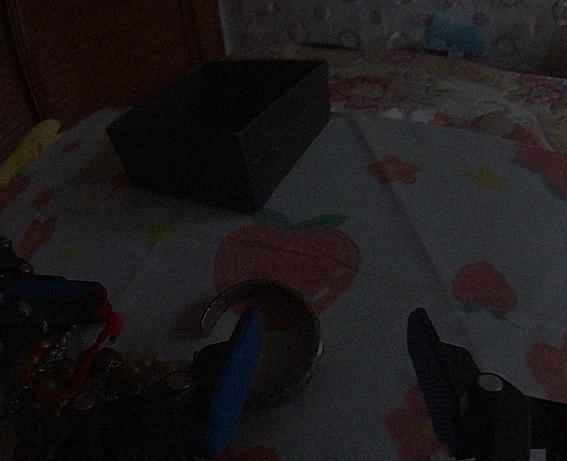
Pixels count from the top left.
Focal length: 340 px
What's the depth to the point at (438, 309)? roughly 14.2 cm
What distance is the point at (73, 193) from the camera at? roughly 27.4 cm
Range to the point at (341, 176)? roughly 22.2 cm
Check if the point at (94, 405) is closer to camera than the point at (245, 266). yes
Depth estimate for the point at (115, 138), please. roughly 22.1 cm
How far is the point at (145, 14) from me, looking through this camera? roughly 94.2 cm
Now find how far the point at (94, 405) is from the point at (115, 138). roughly 20.3 cm
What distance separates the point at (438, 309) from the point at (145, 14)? roughly 126.6 cm
